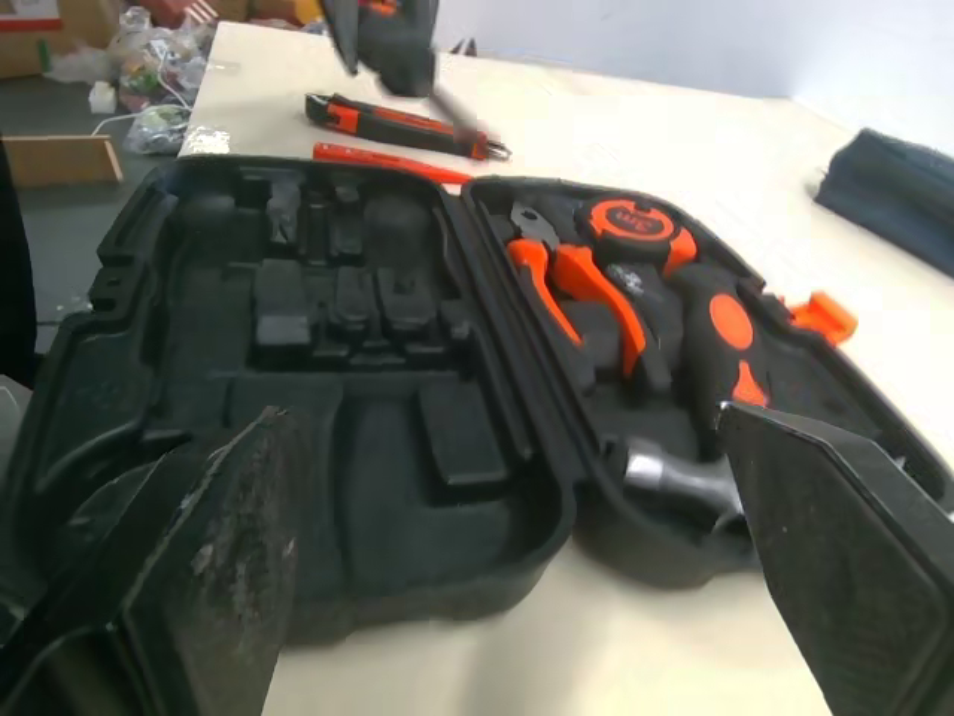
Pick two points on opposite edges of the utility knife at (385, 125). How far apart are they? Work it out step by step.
True size ≈ 15.6 cm
Opposite edges: (306, 106), (508, 155)
Apparent size = √((508 - 306)² + (155 - 106)²) = 208 px
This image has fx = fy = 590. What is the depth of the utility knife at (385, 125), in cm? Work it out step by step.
Depth = focal length × true size / apparent size = 590 × 15.6 / 208 = 44.2 cm
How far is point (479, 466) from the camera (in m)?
0.191
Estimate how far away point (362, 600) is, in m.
0.152
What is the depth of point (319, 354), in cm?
22.4
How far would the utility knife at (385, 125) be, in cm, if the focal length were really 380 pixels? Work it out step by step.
Depth = focal length × true size / apparent size = 380 × 15.6 / 208 = 28.5 cm
